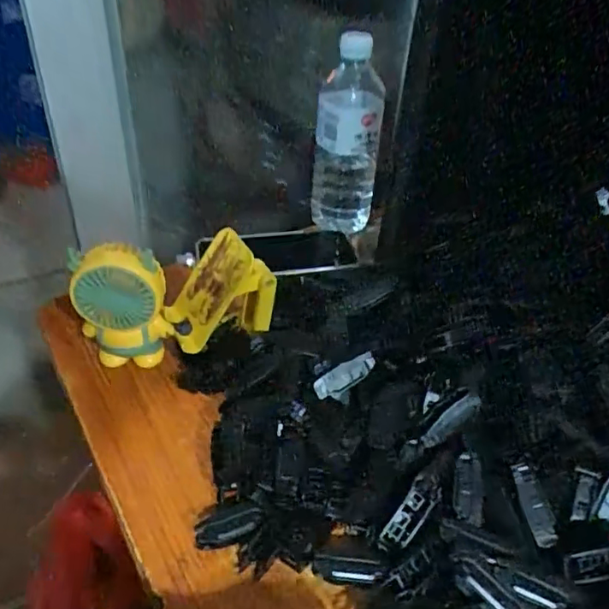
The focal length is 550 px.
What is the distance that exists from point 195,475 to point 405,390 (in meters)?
0.157

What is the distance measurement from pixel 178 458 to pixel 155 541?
6.4 cm

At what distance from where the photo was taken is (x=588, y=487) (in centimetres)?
36.1

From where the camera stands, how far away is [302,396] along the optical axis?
1.313 ft

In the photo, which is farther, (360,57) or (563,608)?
(360,57)

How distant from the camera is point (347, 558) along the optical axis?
0.330 m

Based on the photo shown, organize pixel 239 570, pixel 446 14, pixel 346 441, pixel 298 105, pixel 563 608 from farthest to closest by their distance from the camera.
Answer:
pixel 298 105 → pixel 446 14 → pixel 346 441 → pixel 239 570 → pixel 563 608

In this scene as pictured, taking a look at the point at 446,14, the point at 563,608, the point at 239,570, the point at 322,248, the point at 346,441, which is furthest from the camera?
the point at 322,248

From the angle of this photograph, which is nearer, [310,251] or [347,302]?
[347,302]

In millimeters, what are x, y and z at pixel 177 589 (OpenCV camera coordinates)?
(-75, 167, 325)

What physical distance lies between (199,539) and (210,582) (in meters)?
0.025

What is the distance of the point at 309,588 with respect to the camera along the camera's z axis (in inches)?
12.91

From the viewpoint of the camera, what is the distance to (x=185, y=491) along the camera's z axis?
1.225 ft

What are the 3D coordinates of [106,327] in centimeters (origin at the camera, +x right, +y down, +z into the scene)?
(-15.3, 1.8, 43.0)

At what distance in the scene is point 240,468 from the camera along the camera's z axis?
377mm

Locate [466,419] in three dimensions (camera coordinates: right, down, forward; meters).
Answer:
(0.109, 0.077, 0.373)

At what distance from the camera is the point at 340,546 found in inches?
13.17

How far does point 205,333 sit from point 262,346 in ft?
0.179

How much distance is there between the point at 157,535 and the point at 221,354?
15.6 cm

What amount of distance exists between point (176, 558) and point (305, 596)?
0.082 meters

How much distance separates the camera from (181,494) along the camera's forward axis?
0.371 meters

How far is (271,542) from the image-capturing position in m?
0.339

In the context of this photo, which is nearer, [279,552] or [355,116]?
[279,552]
